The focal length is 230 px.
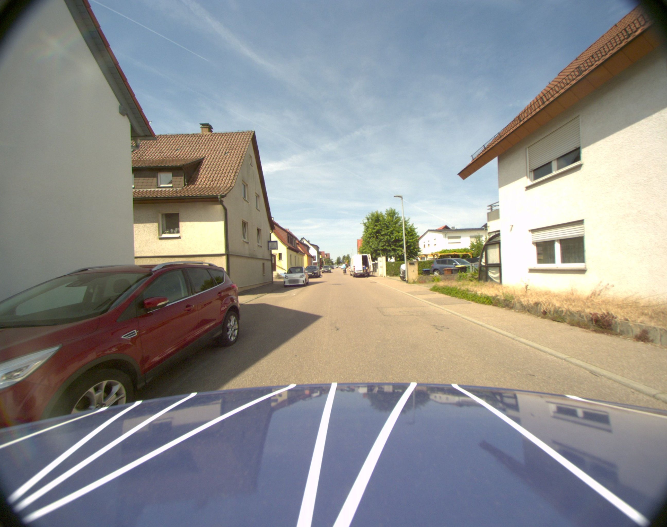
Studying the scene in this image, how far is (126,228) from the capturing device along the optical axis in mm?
6513

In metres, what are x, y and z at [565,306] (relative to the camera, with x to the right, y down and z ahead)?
(5.79, 1.00, 5.86)

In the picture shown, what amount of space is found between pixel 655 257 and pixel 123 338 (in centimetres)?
887

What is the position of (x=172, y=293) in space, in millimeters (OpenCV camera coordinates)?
(-2452, 415, 3546)

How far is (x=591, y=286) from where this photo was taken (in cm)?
582

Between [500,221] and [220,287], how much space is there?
34.3ft

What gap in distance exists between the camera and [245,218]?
49.8ft

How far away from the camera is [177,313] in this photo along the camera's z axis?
330 centimetres

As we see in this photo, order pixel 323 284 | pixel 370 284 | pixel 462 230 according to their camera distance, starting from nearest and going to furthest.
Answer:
1. pixel 370 284
2. pixel 323 284
3. pixel 462 230

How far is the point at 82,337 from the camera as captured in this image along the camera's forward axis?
85.2 inches

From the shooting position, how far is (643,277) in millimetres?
4835

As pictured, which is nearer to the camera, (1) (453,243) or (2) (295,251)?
(2) (295,251)

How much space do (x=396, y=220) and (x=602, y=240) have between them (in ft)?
78.2

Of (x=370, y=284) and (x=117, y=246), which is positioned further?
(x=370, y=284)

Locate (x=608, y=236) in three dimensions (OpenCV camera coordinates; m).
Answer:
(6.33, -0.69, 5.42)

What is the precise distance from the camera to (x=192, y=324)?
3523 mm

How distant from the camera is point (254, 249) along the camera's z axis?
16.4m

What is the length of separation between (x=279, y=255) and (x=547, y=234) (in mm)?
24965

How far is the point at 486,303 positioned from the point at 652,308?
3.50 metres

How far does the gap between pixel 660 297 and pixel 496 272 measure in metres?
5.70

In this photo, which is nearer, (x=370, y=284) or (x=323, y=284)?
(x=370, y=284)

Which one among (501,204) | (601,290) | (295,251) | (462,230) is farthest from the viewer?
(462,230)

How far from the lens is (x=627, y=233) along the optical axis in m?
5.06
